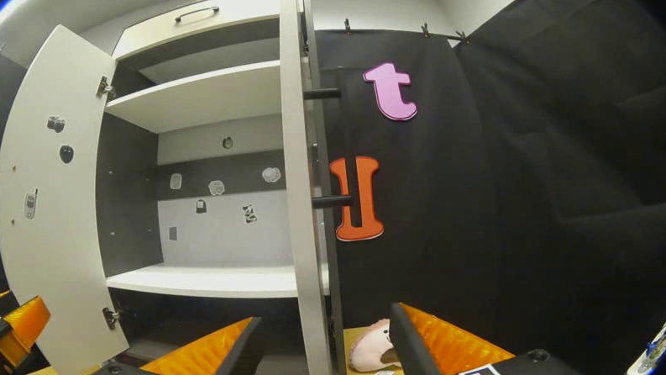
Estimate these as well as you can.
If you stretched a string from the surface at (255, 7) straight to the surface at (330, 24), how long would it be? Answer in inches. A rough figure will do.
=> It comes to 27 in.
i need the depth for the surface at (243, 266)
Answer in inches. A rough figure will do.
=> The camera is 24 in from the surface at (243, 266).
Of the two, the surface at (330, 24) and the surface at (255, 7), which one is farther back?
=> Looks like the surface at (330, 24).
